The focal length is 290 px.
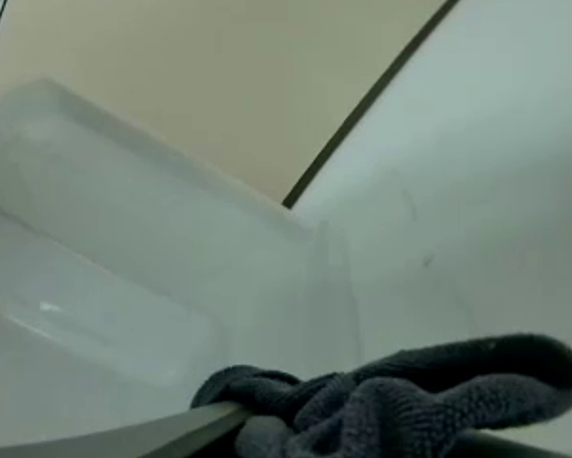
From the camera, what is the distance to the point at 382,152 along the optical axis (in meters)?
0.490

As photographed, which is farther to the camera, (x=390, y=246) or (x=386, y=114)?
(x=386, y=114)

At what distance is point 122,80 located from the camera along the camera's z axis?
0.623 metres

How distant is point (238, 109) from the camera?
659mm

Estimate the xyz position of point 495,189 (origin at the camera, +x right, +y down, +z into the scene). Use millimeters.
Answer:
(206, -44, 244)

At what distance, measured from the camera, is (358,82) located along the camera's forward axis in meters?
0.623

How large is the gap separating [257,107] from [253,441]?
684 mm

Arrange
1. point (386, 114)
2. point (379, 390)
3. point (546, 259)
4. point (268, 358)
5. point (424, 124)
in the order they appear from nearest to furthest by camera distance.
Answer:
1. point (379, 390)
2. point (546, 259)
3. point (268, 358)
4. point (424, 124)
5. point (386, 114)

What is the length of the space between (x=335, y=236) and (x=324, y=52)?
0.426 m

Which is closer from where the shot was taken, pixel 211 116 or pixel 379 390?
pixel 379 390

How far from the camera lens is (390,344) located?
0.904 ft

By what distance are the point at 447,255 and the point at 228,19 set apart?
2.113 ft

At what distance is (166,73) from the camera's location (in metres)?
0.620

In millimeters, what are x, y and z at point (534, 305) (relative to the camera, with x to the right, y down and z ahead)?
(183, 52, 163)

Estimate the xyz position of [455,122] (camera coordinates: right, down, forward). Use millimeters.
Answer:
(227, -151, 347)

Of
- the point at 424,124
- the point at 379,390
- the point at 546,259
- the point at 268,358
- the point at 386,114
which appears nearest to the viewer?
the point at 379,390

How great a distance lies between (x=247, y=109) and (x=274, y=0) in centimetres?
24.9

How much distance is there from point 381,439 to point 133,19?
2.709 ft

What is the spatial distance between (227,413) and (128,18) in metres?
0.806

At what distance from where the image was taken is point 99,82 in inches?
24.49

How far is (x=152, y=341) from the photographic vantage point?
0.286 m

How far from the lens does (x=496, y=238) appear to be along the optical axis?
0.221m

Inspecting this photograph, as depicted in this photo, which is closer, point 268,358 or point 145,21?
point 268,358
